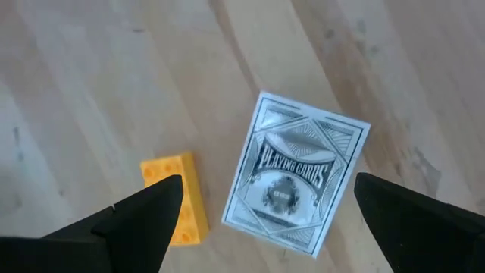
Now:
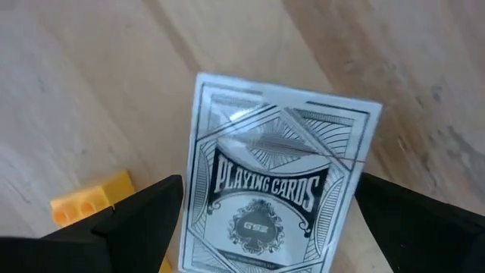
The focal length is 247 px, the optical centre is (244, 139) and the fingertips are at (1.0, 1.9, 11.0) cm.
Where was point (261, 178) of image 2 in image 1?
[291, 162]
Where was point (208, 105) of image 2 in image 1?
[264, 111]
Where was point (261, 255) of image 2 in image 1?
[282, 215]
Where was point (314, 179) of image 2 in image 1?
[324, 166]
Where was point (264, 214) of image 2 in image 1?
[288, 186]
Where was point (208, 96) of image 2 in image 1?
[264, 105]
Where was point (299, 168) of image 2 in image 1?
[316, 158]
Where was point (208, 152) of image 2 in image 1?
[258, 140]
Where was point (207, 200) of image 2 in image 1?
[252, 173]
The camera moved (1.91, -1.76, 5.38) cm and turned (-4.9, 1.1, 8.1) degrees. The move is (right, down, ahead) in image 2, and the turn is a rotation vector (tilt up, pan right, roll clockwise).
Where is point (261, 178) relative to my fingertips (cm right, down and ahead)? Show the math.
In image 1: (291, 162)
Lens distortion: small
With the camera's turn undone = (291, 162) rotated by (4.9, -1.1, -8.1) degrees = (287, 134)
Parallax in y = 134 - 178 = -44 px
Pixels from centre = 134 - 139 = -5 px
Depth = (focal length · move down - pixels from centre · move ahead) / parallax = (247 · (-1.76) - (-5) · 5.38) / (-44) = (-434.72 - (-26.9)) / (-44) = -407.82 / (-44) = 9.3 cm
Right of the camera = (x - centre x) · depth / focal length = (261 - 244) · 9.3 / 247 = 0.6 cm
Down from the camera = (y - centre y) · depth / focal length = (178 - 139) · 9.3 / 247 = 1.5 cm
Offset = (right, down, depth) - fingertips = (0.6, 1.5, 9.3) - (1.0, 1.9, 11.0) = (-0.4, -0.4, -1.7) cm
Between the fingers? yes
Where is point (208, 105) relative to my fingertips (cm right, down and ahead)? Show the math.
In image 1: (264, 111)
Lens distortion: small
With the camera's turn undone = (264, 111) rotated by (4.9, -1.1, -8.1) degrees = (254, 87)
Parallax in x = 254 - 208 = 46 px
Pixels from centre = 254 - 244 = 10 px
Depth = (focal length · move right - pixels from centre · move ahead) / parallax = (247 · 1.91 - 10 · 5.38) / 46 = (471.77 - 53.8) / 46 = 417.97 / 46 = 9.1 cm
Right of the camera = (x - centre x) · depth / focal length = (208 - 244) · 9.1 / 247 = -1.3 cm
Down from the camera = (y - centre y) · depth / focal length = (105 - 139) · 9.1 / 247 = -1.3 cm
Offset = (right, down, depth) - fingertips = (-1.3, -1.3, 9.1) - (1.0, 1.9, 11.0) = (-2.3, -3.2, -1.9) cm
Between the fingers? no
